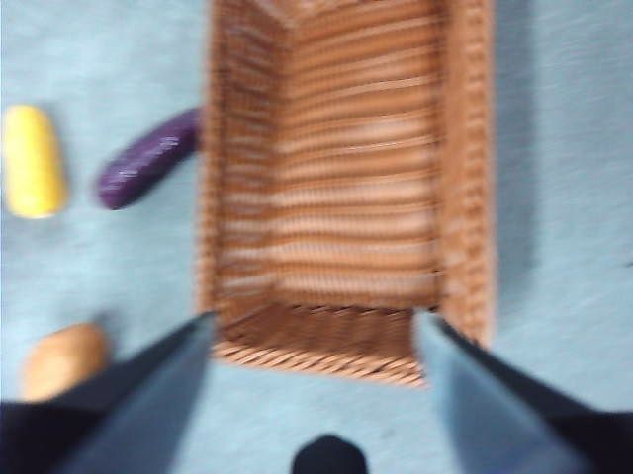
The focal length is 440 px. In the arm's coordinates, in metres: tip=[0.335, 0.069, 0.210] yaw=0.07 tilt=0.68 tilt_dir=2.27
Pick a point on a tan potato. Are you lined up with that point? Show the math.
Tan potato: at (69, 355)
Going straight down, the gripper lands at: (448, 324)
Gap right in the picture: about -0.305 m
Gap up in the picture: about -0.032 m
Picture right, in the arm's axes = (cos(yaw), sin(yaw)) = (cos(0.07), sin(0.07)) = (0.998, 0.070)
Picture up, in the arm's axes = (-sin(yaw), cos(yaw)) = (-0.070, 0.998)
Move = gap right * picture right + gap up * picture up = -0.305 * (0.998, 0.070) + (-0.032) * (-0.070, 0.998) = (-0.302, -0.053) m
Target = tip + move = (0.335, 0.069) + (-0.302, -0.053) = (0.033, 0.016) m
Length of the move = sqrt((-0.302)^2 + (-0.053)^2) = 0.307 m
Lined up (within 0.02 m)? 0.307 >= 0.02, so no
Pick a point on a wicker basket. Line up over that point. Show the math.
Wicker basket: at (346, 195)
Going straight down, the gripper lands at: (448, 324)
Gap right in the picture: about -0.068 m
Gap up in the picture: about 0.092 m
Picture right, in the arm's axes = (cos(yaw), sin(yaw)) = (cos(0.07), sin(0.07)) = (0.998, 0.070)
Picture up, in the arm's axes = (-sin(yaw), cos(yaw)) = (-0.070, 0.998)
Move = gap right * picture right + gap up * picture up = -0.068 * (0.998, 0.070) + 0.092 * (-0.070, 0.998) = (-0.074, 0.087) m
Target = tip + move = (0.335, 0.069) + (-0.074, 0.087) = (0.261, 0.156) m
Length of the move = sqrt((-0.074)^2 + 0.087^2) = 0.114 m
Lined up before moving (within 0.02 m)? 0.114 >= 0.02, so no
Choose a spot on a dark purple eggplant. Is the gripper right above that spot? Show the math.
Dark purple eggplant: at (154, 153)
Going straight down, the gripper lands at: (448, 324)
Gap right in the picture: about -0.229 m
Gap up in the picture: about 0.136 m
Picture right, in the arm's axes = (cos(yaw), sin(yaw)) = (cos(0.07), sin(0.07)) = (0.998, 0.070)
Picture up, in the arm's axes = (-sin(yaw), cos(yaw)) = (-0.070, 0.998)
Move = gap right * picture right + gap up * picture up = -0.229 * (0.998, 0.070) + 0.136 * (-0.070, 0.998) = (-0.238, 0.120) m
Target = tip + move = (0.335, 0.069) + (-0.238, 0.120) = (0.097, 0.189) m
Length of the move = sqrt((-0.238)^2 + 0.120^2) = 0.267 m
Lined up (within 0.02 m)? 0.267 >= 0.02, so no
